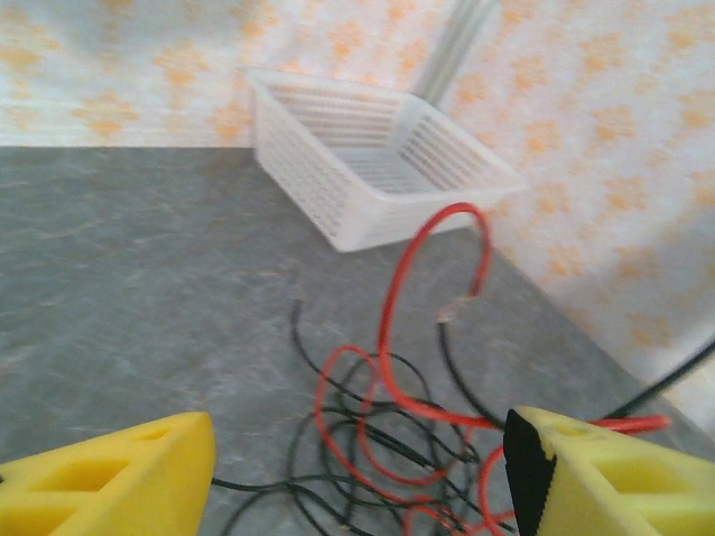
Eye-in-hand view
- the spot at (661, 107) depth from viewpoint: 21 in
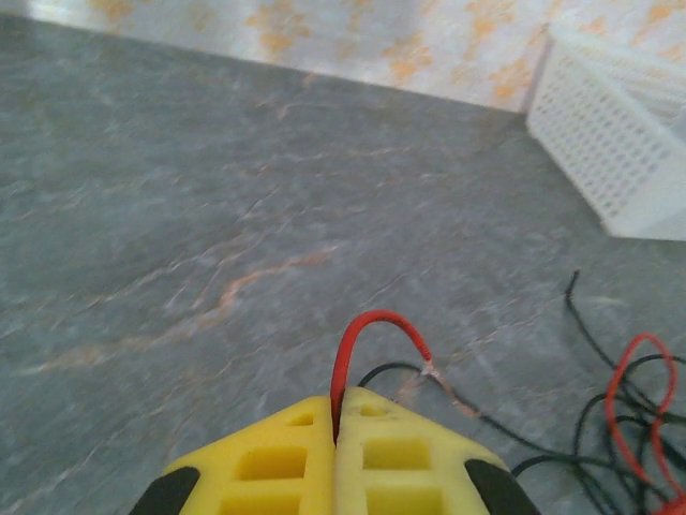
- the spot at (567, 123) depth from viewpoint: 17 in
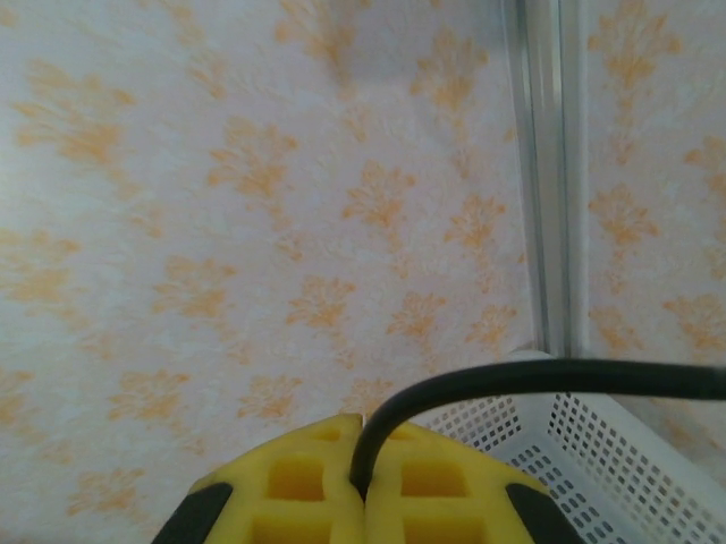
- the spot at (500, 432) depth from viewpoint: 19 in
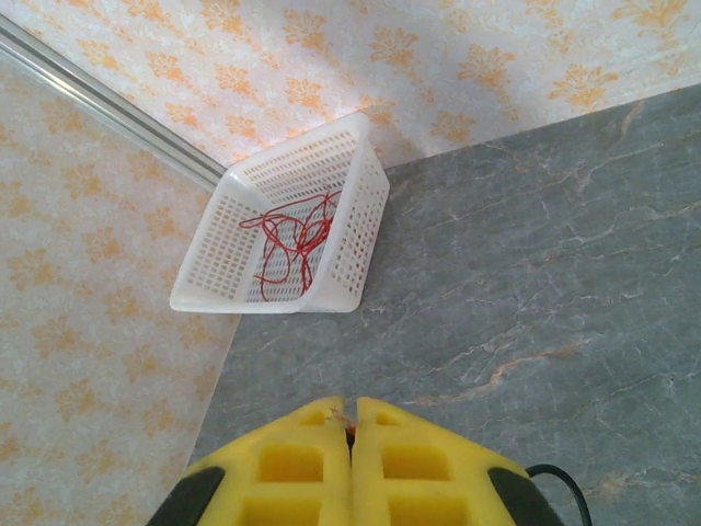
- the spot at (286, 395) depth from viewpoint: 21 in
